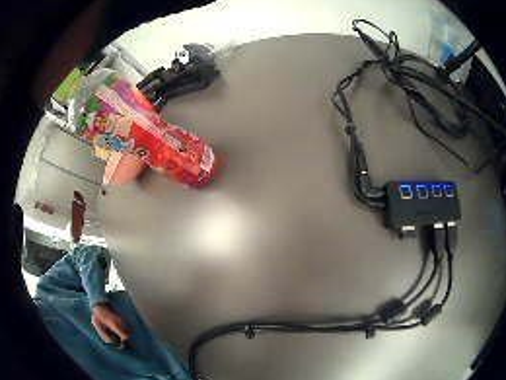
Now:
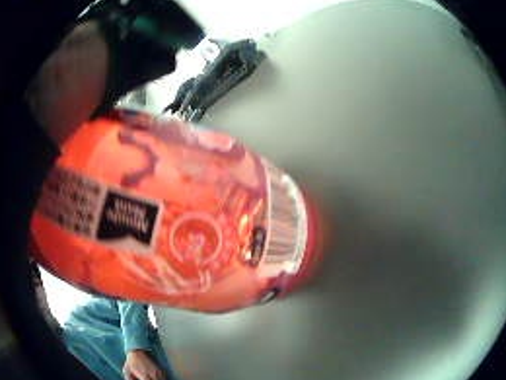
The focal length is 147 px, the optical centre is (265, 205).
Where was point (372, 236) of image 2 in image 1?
[235, 164]
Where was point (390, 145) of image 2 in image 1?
[246, 138]
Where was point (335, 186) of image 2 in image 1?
[228, 150]
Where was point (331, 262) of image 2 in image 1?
[224, 172]
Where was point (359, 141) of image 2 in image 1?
[238, 137]
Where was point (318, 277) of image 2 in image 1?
[220, 177]
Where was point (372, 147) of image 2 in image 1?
[241, 139]
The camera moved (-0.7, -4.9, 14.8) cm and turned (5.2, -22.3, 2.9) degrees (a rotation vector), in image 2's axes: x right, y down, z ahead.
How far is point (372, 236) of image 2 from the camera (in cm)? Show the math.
Match in image 1: (235, 164)
Lens distortion: too large to triangulate
Depth by eye ≈ 4.7 cm
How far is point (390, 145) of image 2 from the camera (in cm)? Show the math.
Match in image 1: (246, 138)
Lens distortion: too large to triangulate
Depth by eye ≈ 4.6 cm
